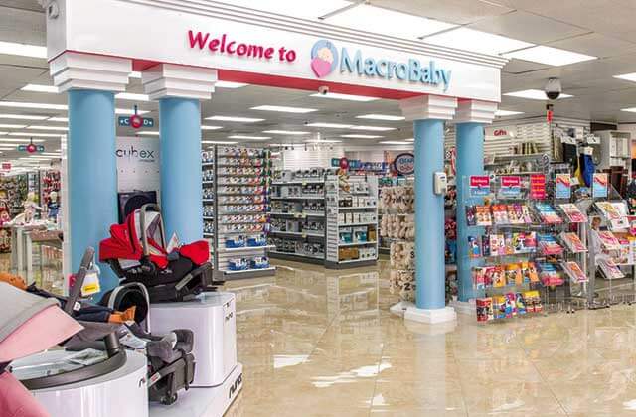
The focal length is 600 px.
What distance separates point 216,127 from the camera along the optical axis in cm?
1547

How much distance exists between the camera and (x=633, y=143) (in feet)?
55.3

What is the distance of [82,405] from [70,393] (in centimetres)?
7

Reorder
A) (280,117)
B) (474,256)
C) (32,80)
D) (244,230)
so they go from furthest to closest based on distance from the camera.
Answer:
1. (280,117)
2. (244,230)
3. (32,80)
4. (474,256)

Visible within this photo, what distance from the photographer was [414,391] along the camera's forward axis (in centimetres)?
476

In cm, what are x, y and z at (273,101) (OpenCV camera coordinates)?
(-82, -198, 1109)

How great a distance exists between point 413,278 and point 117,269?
432cm

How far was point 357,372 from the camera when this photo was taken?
17.4 feet

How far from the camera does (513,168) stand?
8.42 meters

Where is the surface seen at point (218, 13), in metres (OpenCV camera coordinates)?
(-0.87, -1.70, 5.20)

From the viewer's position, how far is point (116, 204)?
4.72 metres

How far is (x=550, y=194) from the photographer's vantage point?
312 inches

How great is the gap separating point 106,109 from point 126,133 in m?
12.5

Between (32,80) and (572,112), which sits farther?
(572,112)

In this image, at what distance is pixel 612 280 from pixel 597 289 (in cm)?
119

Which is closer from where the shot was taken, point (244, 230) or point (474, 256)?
point (474, 256)

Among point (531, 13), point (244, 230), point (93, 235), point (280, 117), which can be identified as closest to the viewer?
point (93, 235)

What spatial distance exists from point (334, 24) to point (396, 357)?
3.36 meters

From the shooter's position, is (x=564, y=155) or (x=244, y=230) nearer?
(x=564, y=155)

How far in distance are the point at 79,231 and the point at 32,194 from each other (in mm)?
11384

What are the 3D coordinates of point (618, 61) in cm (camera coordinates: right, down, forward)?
(414, -203, 824)

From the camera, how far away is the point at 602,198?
28.0 feet

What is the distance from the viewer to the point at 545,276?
25.0ft
